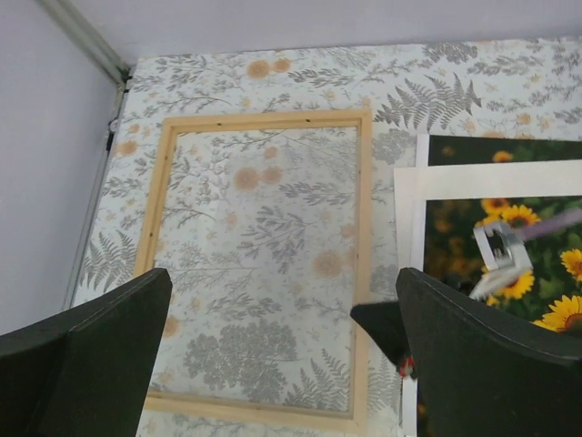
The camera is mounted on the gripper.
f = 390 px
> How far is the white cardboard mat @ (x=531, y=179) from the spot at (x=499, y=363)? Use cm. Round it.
Somewhere around 53 cm.
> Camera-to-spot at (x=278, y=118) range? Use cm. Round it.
The depth is 62 cm.
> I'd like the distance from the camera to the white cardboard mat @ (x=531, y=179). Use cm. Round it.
Depth: 52 cm.
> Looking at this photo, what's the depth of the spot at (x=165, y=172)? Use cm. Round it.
I'd say 63 cm.
